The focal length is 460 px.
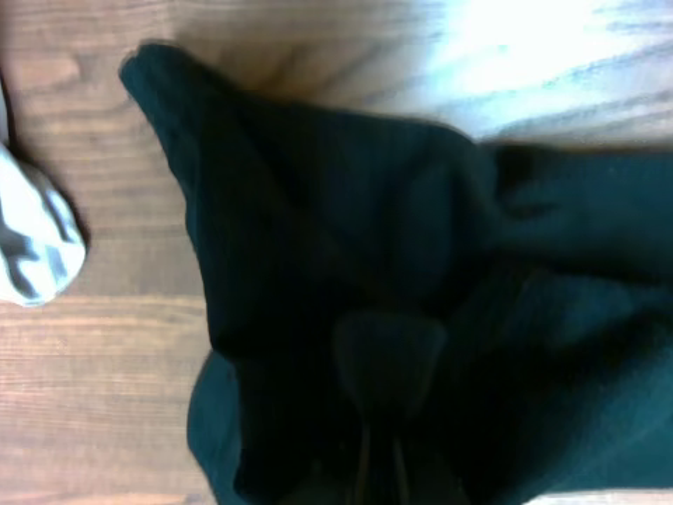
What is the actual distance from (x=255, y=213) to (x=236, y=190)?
0.013 meters

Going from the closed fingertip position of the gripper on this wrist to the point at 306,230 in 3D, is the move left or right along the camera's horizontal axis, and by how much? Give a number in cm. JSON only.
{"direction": "left", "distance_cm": 2.2}

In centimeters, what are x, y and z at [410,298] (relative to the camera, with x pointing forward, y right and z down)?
(22.2, 3.7, 2.2)

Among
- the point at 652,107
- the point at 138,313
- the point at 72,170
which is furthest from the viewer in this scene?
the point at 138,313

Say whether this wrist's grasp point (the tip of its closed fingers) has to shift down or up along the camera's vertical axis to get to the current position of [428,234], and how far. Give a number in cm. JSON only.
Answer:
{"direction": "up", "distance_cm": 4.2}

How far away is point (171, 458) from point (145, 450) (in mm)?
18

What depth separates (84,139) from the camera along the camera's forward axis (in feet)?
0.742

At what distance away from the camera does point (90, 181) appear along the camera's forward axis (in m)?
0.235

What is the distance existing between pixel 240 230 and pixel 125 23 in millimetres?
99

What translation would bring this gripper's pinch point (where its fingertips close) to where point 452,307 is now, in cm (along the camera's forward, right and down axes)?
(12.7, 4.9, -0.6)

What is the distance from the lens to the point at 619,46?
17.4 cm

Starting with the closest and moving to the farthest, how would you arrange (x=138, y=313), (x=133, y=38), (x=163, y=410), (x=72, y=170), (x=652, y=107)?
1. (x=652, y=107)
2. (x=133, y=38)
3. (x=72, y=170)
4. (x=138, y=313)
5. (x=163, y=410)

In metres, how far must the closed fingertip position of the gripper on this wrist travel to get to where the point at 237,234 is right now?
0.126

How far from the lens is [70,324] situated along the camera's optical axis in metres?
0.276

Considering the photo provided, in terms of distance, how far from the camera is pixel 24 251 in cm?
22.8

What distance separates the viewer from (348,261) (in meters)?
0.215

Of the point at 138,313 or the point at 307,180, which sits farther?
the point at 138,313

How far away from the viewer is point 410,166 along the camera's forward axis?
20.3 cm

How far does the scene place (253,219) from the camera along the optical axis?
0.203 metres

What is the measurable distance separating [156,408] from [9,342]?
9.3 centimetres

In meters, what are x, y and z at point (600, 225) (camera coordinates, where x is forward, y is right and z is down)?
(0.201, 0.123, -0.013)

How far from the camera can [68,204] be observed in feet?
0.795

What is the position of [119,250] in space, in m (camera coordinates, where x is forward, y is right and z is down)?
(0.250, -0.112, -0.001)

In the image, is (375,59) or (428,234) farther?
(428,234)

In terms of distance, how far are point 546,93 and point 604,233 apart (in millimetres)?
71

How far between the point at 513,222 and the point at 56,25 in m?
0.217

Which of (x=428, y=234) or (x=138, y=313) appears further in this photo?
(x=138, y=313)
